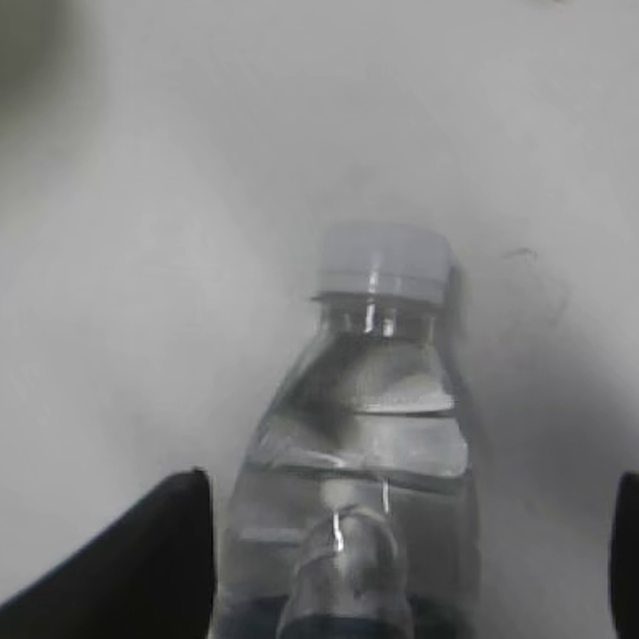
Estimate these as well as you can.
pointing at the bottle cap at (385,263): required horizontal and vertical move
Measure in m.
About 0.005 m left and 0.014 m up.
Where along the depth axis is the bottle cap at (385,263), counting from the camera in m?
It's about 0.204 m away.
